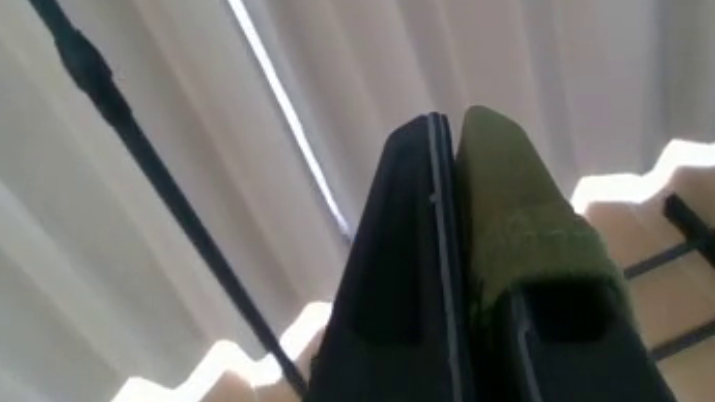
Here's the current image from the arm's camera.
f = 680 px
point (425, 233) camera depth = 98mm.
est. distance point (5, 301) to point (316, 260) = 505mm.
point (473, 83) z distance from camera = 1063mm.
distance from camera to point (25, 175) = 967mm.
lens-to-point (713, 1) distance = 1078mm.
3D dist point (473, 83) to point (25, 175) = 664mm.
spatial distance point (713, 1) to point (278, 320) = 955mm.
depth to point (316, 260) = 1238mm.
